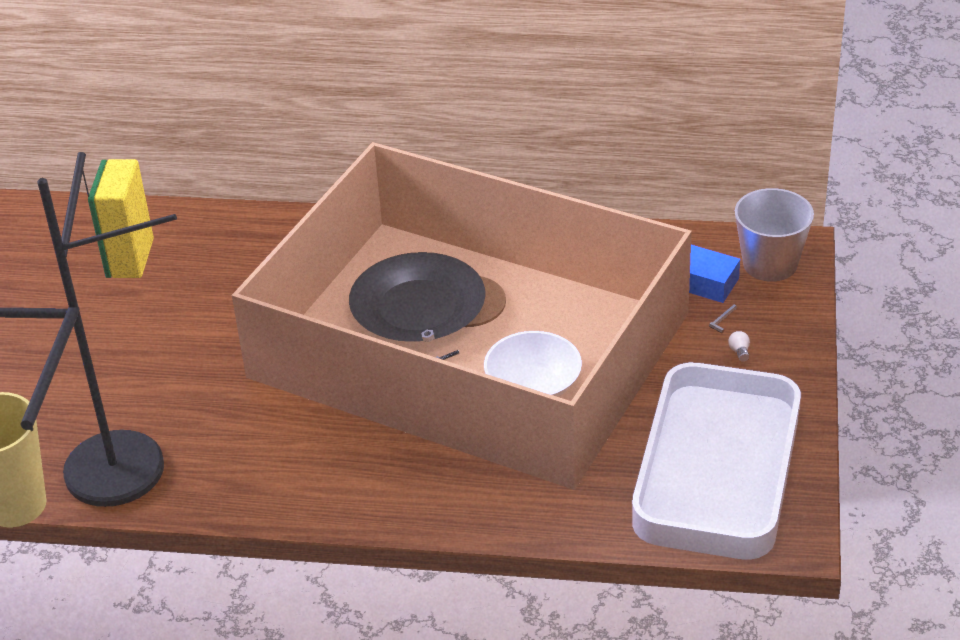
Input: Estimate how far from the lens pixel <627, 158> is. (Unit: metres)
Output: about 2.60 meters
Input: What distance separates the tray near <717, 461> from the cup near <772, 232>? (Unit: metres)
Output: about 0.36 meters
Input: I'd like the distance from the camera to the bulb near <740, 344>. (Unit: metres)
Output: about 2.03 meters
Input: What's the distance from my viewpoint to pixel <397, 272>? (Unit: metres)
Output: about 2.15 meters
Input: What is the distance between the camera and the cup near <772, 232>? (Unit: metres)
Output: about 2.17 meters
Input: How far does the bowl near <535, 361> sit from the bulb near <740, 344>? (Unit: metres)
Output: about 0.22 meters
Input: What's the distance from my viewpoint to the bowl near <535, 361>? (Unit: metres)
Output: about 2.04 meters
